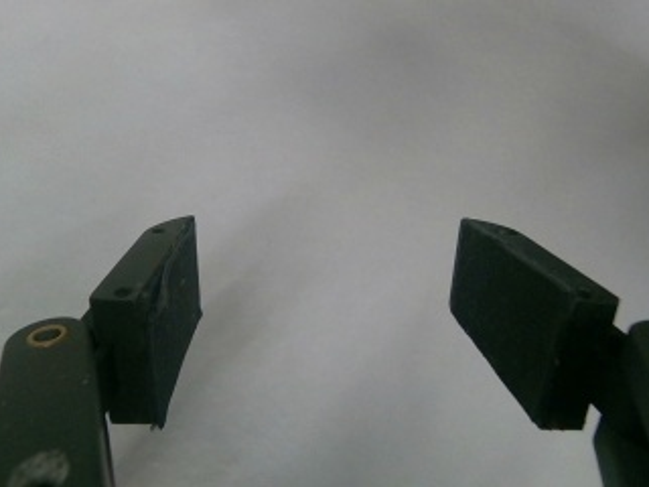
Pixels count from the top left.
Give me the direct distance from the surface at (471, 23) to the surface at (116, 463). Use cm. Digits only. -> 26
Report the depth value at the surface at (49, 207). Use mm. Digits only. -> 131
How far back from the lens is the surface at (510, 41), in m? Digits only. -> 0.26
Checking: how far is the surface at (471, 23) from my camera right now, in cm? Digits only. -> 25
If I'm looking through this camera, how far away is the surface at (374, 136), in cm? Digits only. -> 19
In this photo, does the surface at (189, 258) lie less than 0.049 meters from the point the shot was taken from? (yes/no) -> No.
